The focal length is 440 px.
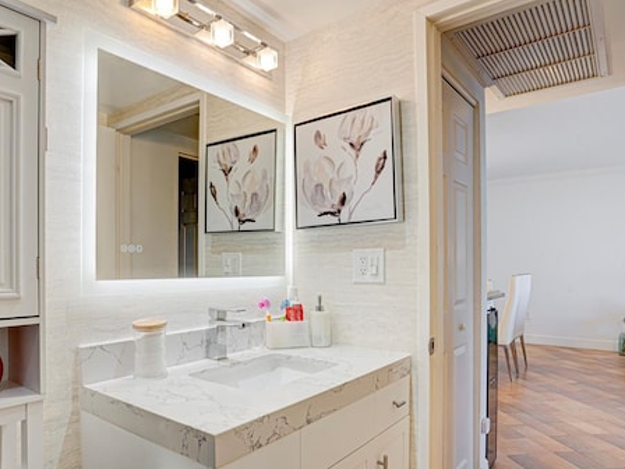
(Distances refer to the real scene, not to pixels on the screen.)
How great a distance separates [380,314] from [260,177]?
78 centimetres

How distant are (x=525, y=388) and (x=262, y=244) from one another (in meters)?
3.53

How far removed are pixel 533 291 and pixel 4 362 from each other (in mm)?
6810

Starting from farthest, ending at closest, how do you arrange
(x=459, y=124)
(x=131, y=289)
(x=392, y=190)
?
(x=459, y=124) → (x=392, y=190) → (x=131, y=289)

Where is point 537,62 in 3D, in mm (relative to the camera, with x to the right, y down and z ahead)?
(1146, -883, 2456)

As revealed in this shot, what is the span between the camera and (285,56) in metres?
2.14

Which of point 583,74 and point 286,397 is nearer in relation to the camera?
point 286,397

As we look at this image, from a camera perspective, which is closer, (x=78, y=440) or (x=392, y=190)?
(x=78, y=440)

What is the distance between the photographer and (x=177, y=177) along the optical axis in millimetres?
1610

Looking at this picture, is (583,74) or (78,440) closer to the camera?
(78,440)

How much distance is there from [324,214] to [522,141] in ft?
12.0

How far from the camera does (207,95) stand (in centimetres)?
171

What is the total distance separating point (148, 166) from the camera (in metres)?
1.50

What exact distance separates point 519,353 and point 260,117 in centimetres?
525

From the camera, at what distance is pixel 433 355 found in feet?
5.59

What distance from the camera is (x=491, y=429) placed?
2634 mm

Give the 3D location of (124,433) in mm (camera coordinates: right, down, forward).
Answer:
(-478, 507, 1063)

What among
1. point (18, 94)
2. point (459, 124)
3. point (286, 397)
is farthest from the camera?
point (459, 124)

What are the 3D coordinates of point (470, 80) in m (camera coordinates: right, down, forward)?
(0.80, -0.79, 2.40)

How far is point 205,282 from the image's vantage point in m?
1.66

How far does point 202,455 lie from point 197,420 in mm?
82

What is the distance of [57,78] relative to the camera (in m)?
1.22

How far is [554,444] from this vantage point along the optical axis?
3002 mm
